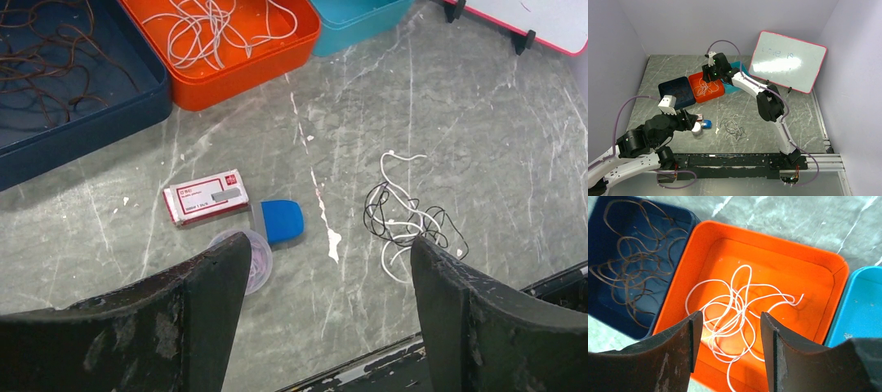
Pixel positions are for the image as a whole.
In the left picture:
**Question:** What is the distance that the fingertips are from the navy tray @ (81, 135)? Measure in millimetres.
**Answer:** ~275 millimetres

